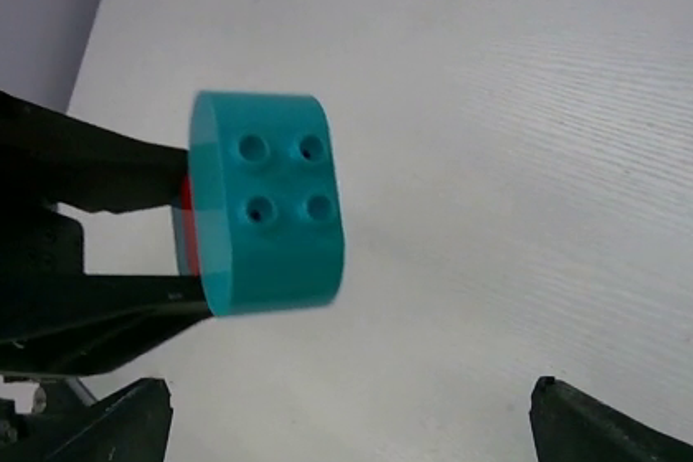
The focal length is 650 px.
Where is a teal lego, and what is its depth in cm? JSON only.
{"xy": [263, 240], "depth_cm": 16.4}
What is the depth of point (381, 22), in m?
0.453
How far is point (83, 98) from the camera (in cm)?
73.2
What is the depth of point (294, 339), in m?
0.475
